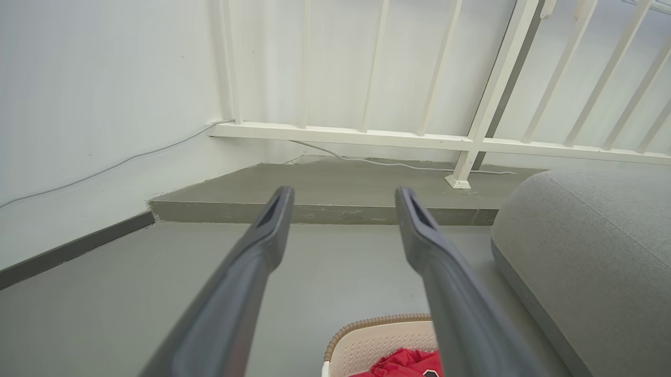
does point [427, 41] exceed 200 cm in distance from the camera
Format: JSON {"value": false}
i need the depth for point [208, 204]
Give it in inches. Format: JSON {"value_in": 28.7}
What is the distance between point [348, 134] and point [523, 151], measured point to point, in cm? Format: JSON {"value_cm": 62.6}
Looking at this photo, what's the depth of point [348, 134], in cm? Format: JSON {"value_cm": 79.7}
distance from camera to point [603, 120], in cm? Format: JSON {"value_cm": 88.8}
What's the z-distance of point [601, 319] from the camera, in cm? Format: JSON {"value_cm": 39.2}
